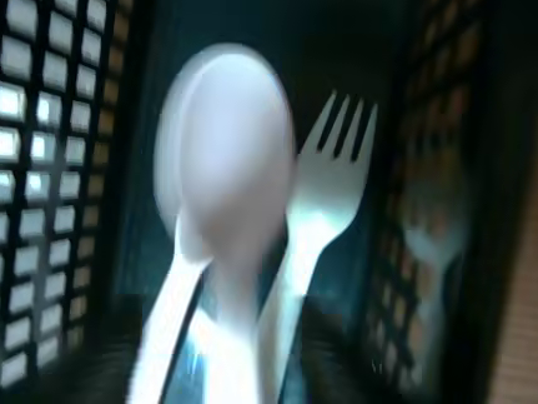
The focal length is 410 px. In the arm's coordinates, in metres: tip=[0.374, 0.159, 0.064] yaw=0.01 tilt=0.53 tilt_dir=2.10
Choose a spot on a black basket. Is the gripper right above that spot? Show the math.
Black basket: pixel (417, 33)
Spot straight below the gripper: (266, 271)
Offset right in the image ≈ 0.054 m
Offset up in the image ≈ 0.088 m
Image right, in the arm's axes = (cos(yaw), sin(yaw)) = (cos(0.01), sin(0.01)) = (1.000, 0.010)
Image up, in the arm's axes = (-sin(yaw), cos(yaw)) = (-0.010, 1.000)
Move = offset right · image right + offset up · image up = 0.054 · (1.000, 0.010) + 0.088 · (-0.010, 1.000) = (0.053, 0.089) m
Goal = tip + move = (0.374, 0.159) + (0.053, 0.089) = (0.427, 0.248) m
Length of the move = √(0.053² + 0.089²) = 0.104 m
Lined up (within 0.02 m)? 0.104 ≥ 0.02, so no
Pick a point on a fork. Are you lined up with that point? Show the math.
Fork: pixel (326, 210)
Spot straight below the gripper: (266, 271)
Offset right in the image ≈ 0.022 m
Offset up in the image ≈ 0.024 m
Image right, in the arm's axes = (cos(yaw), sin(yaw)) = (cos(0.01), sin(0.01)) = (1.000, 0.010)
Image up, in the arm's axes = (-sin(yaw), cos(yaw)) = (-0.010, 1.000)
Move = offset right · image right + offset up · image up = 0.022 · (1.000, 0.010) + 0.024 · (-0.010, 1.000) = (0.022, 0.024) m
Goal = tip + move = (0.374, 0.159) + (0.022, 0.024) = (0.396, 0.183) m
Length of the move = √(0.022² + 0.024²) = 0.033 m
Lined up (within 0.02 m)? 0.033 ≥ 0.02, so no
